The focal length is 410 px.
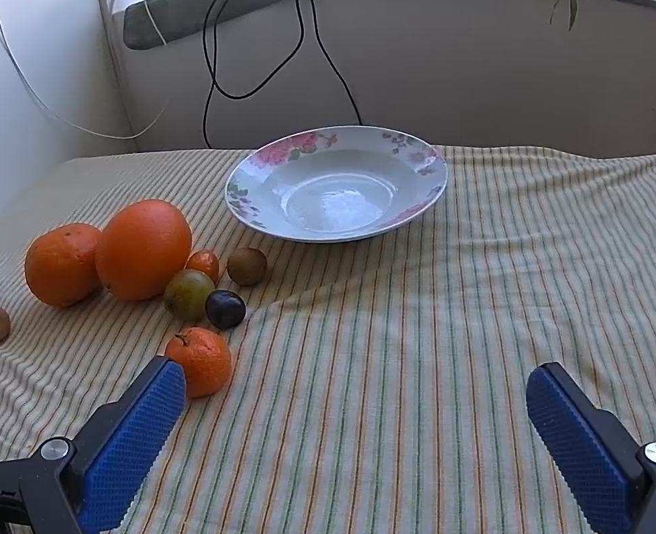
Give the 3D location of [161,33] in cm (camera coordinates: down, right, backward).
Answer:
(-36.2, -27.0, -53.7)

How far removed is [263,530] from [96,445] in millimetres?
116

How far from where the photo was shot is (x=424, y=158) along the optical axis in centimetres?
33.0

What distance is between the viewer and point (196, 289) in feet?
0.805

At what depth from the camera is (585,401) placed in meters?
0.077

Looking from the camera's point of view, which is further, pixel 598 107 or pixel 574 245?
pixel 598 107

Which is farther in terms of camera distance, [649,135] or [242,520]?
[649,135]

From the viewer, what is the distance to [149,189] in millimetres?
401

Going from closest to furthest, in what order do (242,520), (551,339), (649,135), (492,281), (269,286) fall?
1. (242,520)
2. (551,339)
3. (492,281)
4. (269,286)
5. (649,135)

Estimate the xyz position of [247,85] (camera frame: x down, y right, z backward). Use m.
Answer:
(-0.274, -0.125, -0.579)

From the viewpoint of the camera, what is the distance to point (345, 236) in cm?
25.5

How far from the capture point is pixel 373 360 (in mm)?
218

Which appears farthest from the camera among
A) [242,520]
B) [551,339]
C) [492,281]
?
[492,281]

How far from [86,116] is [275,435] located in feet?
2.000

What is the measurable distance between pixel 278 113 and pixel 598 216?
0.477 metres

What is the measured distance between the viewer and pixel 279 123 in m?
0.613

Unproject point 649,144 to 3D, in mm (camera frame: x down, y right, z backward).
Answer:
(-191, 515, -493)

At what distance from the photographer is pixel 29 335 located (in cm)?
25.6

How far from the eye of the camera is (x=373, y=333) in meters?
0.232

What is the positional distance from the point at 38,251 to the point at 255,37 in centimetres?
43.7

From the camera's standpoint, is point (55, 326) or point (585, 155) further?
point (585, 155)

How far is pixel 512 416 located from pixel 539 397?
0.102m

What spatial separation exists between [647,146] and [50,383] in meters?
0.793
